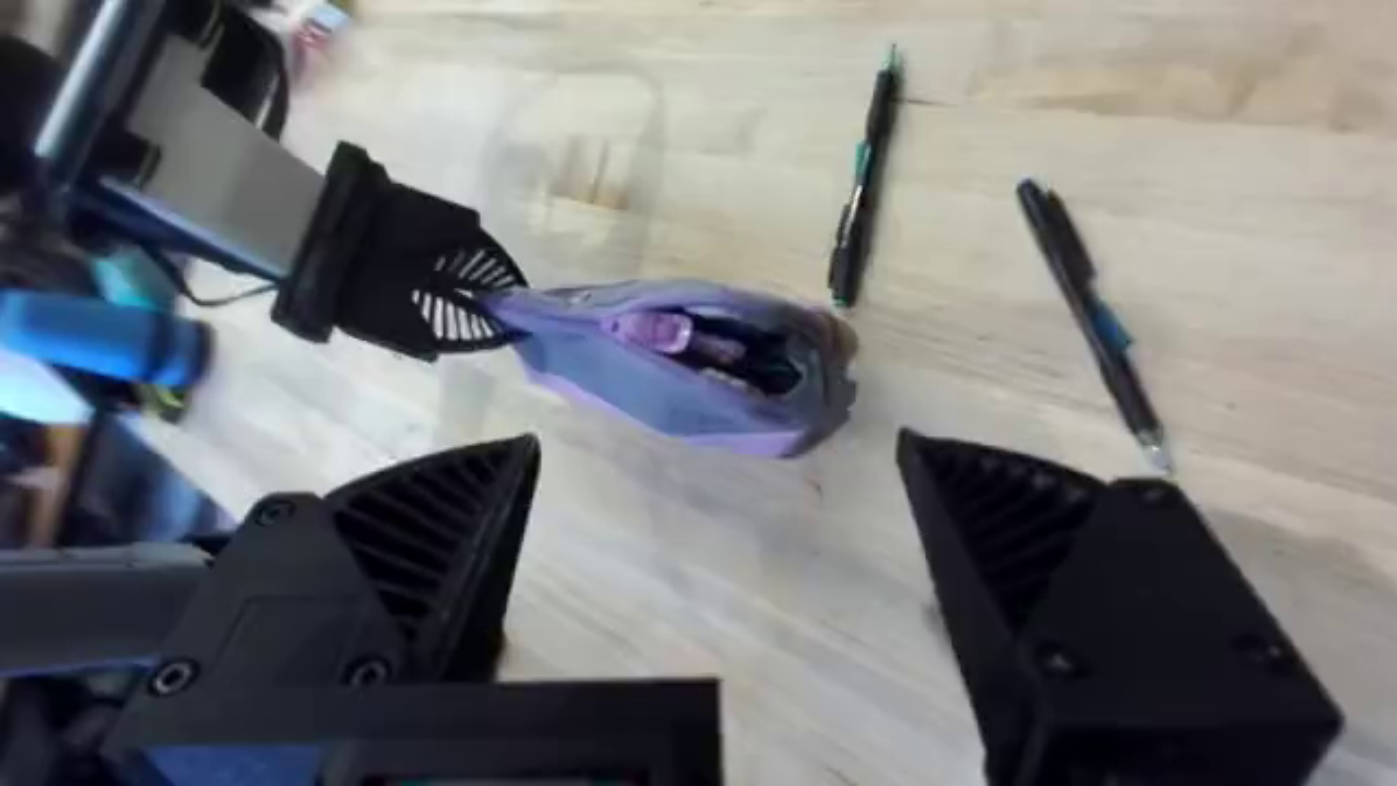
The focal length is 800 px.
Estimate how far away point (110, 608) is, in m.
0.409
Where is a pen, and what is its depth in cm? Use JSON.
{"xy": [1051, 221], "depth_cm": 36.7}
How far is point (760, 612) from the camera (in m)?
0.423
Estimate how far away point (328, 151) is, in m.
0.774
